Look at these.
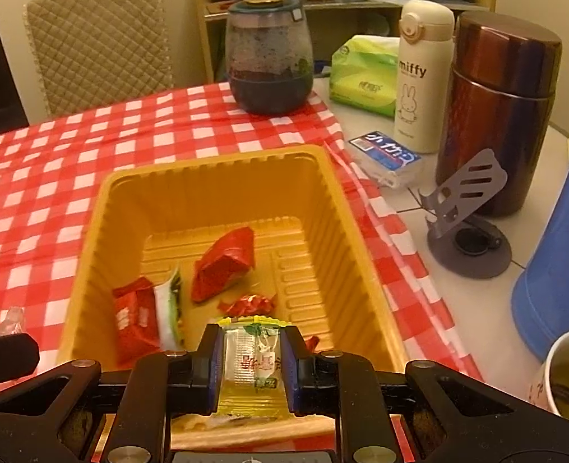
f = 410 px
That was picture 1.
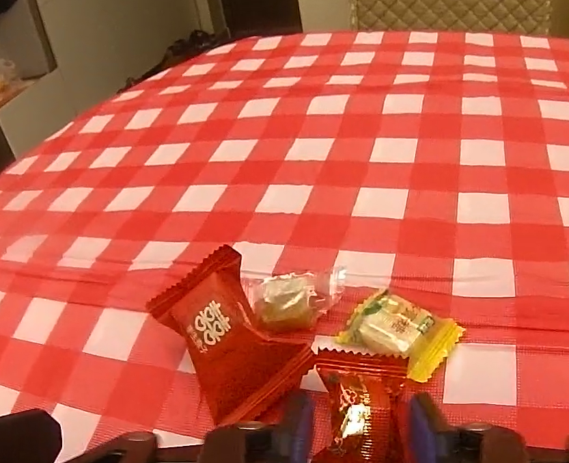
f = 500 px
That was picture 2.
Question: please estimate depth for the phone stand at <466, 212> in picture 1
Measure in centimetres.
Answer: 33.2

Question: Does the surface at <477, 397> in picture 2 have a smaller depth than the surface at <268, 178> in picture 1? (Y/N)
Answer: Y

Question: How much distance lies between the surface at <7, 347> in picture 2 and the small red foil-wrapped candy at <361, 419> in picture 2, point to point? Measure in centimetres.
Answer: 19.5

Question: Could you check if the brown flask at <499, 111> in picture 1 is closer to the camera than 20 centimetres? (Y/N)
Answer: N

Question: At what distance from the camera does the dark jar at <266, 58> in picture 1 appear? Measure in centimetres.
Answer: 52.8

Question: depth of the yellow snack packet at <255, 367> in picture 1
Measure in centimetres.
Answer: 12.9

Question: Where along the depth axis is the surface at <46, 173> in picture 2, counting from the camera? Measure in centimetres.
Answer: 39.3

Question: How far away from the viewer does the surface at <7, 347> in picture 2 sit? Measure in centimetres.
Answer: 24.0

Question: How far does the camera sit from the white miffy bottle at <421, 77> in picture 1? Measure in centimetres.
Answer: 44.1

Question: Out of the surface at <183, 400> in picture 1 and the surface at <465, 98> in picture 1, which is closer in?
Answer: surface at <183, 400> in picture 1

